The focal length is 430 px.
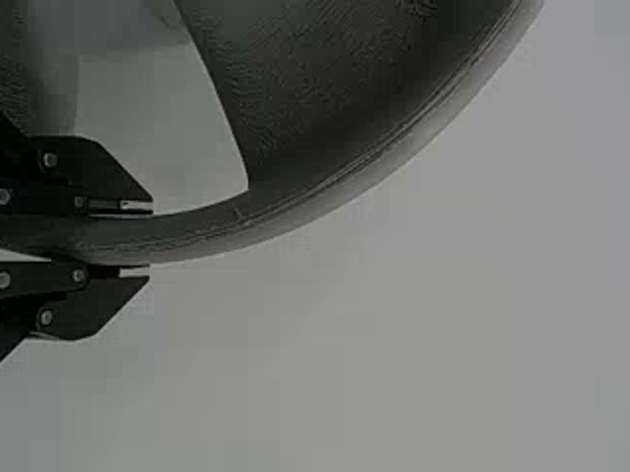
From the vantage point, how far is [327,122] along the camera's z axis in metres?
0.123

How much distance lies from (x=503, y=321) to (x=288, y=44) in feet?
0.526

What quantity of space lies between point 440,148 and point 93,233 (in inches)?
6.33

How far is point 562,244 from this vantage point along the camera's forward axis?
8.07 inches

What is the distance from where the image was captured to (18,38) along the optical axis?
0.500 ft

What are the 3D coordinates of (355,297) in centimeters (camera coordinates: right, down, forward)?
(2.0, 3.1, 21.0)

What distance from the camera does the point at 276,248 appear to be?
0.213 metres

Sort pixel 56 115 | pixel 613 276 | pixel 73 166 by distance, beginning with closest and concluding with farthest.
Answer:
pixel 73 166 → pixel 56 115 → pixel 613 276

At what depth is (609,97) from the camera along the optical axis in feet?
0.682

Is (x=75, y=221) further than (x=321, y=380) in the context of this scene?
No

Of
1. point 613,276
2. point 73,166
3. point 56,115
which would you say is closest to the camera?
point 73,166

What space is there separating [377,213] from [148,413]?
0.499ft

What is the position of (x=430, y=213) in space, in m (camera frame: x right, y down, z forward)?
(0.057, -0.011, 0.210)

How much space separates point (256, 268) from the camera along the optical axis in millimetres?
213

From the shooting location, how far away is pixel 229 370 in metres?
0.211

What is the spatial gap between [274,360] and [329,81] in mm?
140

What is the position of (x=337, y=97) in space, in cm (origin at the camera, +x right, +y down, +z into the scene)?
(0.7, -4.0, 12.3)

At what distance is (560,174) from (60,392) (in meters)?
0.274

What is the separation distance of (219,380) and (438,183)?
5.75 inches

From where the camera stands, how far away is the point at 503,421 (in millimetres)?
202

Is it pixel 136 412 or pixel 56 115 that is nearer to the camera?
pixel 56 115

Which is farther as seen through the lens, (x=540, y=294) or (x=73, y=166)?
(x=540, y=294)

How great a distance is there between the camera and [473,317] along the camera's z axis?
0.675 feet
